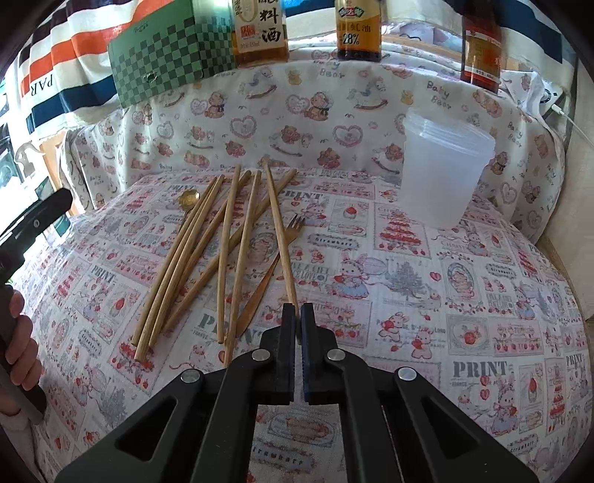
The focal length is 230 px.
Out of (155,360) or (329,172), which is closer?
(155,360)

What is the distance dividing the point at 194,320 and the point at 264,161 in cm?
23.5

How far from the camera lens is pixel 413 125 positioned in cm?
15.6

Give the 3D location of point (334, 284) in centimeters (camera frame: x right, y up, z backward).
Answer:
(2.7, -2.4, -16.5)

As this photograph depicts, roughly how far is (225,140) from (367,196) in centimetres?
20.5

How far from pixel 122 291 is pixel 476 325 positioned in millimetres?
302

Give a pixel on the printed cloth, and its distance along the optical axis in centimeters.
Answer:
[446, 297], 14.7 centimeters

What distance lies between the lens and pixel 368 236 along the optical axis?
199mm

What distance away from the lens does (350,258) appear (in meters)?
0.182

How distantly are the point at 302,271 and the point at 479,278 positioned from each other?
0.161 meters

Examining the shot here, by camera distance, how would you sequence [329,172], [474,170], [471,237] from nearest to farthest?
1. [474,170]
2. [471,237]
3. [329,172]

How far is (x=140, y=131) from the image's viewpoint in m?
0.278

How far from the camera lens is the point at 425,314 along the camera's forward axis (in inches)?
5.50

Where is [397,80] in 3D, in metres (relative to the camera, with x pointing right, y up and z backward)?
(0.113, 0.191, -0.184)

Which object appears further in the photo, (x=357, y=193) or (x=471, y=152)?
(x=357, y=193)

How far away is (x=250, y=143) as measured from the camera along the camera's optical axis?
0.914ft

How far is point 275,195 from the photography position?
0.786 ft

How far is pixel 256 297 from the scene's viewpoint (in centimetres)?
16.0
